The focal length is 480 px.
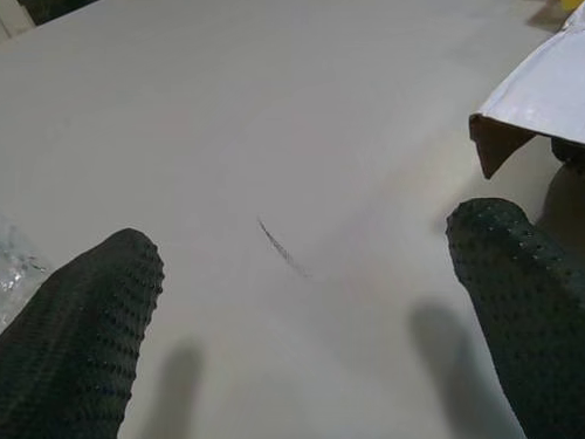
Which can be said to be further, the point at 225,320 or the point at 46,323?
the point at 225,320

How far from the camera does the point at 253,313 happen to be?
152 mm

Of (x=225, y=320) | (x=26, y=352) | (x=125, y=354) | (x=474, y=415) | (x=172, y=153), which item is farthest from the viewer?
(x=172, y=153)

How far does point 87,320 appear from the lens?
0.221 ft

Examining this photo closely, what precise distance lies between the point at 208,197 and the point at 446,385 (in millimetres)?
120

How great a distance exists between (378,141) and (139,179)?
11.1 centimetres

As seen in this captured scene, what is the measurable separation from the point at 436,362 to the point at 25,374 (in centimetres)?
10.1

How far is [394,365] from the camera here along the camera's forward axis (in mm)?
129

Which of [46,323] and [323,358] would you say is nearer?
[46,323]

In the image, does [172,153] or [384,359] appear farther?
[172,153]

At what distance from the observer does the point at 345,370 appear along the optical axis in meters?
0.131

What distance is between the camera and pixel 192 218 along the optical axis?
0.193m

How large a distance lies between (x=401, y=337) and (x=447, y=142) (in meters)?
0.090

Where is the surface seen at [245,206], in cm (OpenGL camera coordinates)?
(-1.9, 0.5, -19.1)

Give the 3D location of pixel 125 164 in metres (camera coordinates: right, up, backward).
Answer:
(-0.084, 0.028, -0.237)

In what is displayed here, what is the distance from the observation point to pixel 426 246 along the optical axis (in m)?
0.156

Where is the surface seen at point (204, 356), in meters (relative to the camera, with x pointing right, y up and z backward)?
(-0.027, -0.042, -0.145)

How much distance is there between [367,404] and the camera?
12.3cm

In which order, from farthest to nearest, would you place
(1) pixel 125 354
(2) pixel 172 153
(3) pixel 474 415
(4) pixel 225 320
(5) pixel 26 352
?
(2) pixel 172 153 → (4) pixel 225 320 → (3) pixel 474 415 → (1) pixel 125 354 → (5) pixel 26 352

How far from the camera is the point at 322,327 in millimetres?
143

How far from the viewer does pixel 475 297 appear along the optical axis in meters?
0.092

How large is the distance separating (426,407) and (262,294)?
0.061m

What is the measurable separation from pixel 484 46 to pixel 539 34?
0.084 ft
